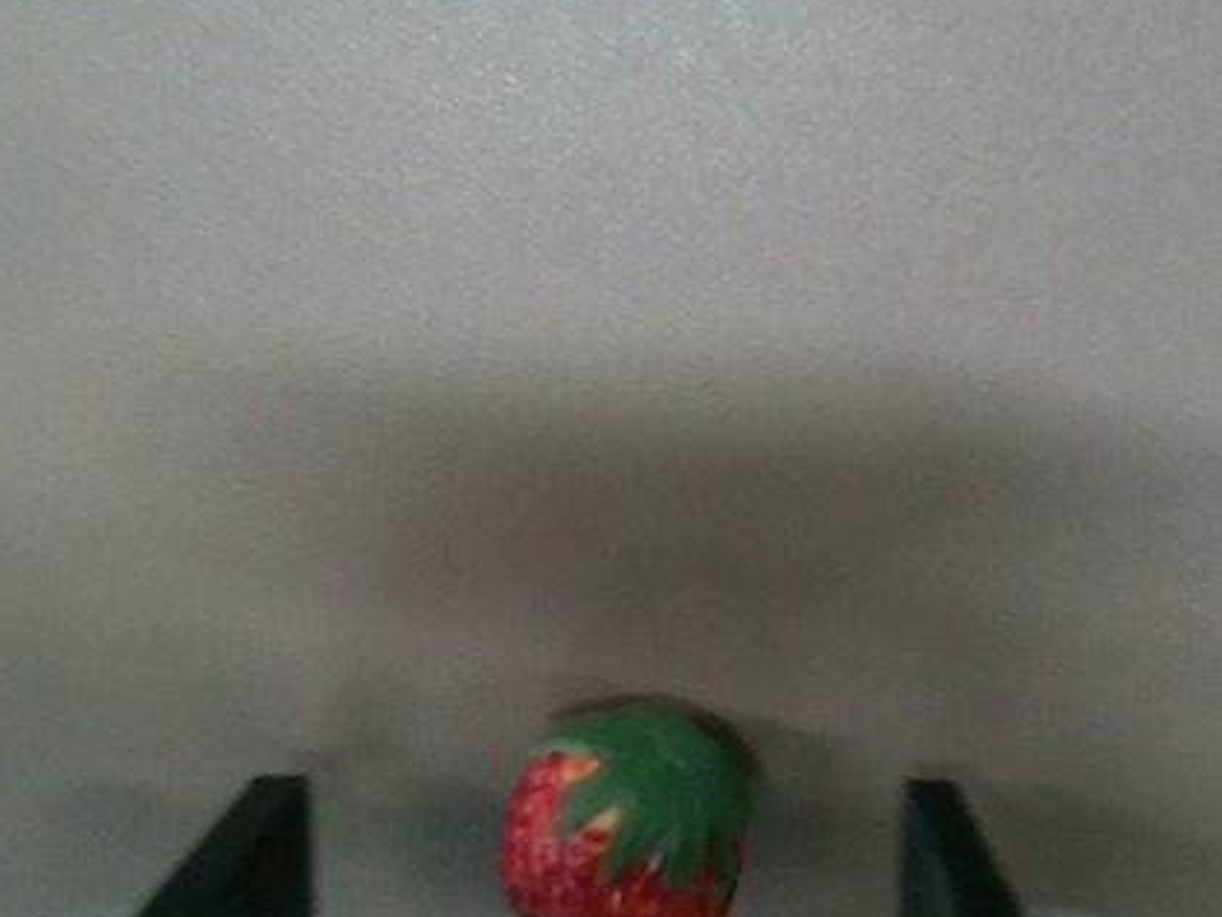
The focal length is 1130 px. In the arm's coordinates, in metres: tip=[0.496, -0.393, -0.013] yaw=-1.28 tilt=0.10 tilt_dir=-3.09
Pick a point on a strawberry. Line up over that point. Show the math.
Strawberry: at (631, 799)
Where the gripper would land: (605, 815)
Error right in the image ≈ 0.005 m
Error up in the image ≈ 0.017 m
Image right, in the arm's axes = (cos(yaw), sin(yaw)) = (cos(-1.28), sin(-1.28)) = (0.287, -0.958)
Image up, in the arm's axes = (-sin(yaw), cos(yaw)) = (0.958, 0.287)
Move = error right × image right + error up × image up = 0.005 × (0.287, -0.958) + 0.017 × (0.958, 0.287) = (0.018, 0.000) m
Goal = tip + move = (0.496, -0.393) + (0.018, 0.000) = (0.514, -0.393) m
Length of the move = √(0.018² + 0.000²) = 0.018 m
Lined up already (within 0.02 m)? 0.018 < 0.02, so yes
